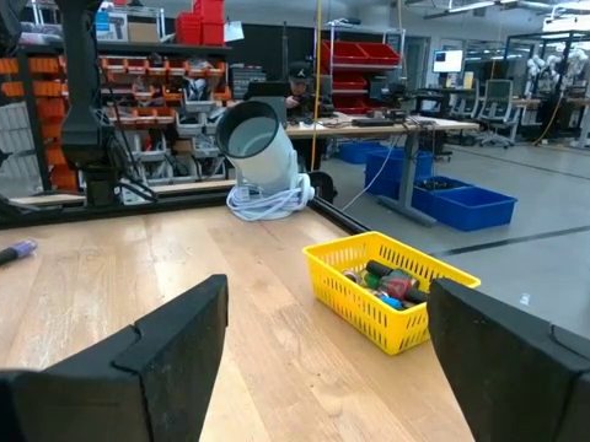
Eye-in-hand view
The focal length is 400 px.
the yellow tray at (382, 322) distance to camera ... 35 centimeters.
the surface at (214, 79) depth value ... 217 centimeters.
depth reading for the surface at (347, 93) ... 432 centimeters.
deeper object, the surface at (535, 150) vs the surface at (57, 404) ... The surface at (535, 150).
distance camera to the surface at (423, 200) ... 307 centimeters.
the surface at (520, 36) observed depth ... 489 centimeters.
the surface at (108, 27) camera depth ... 204 centimeters.
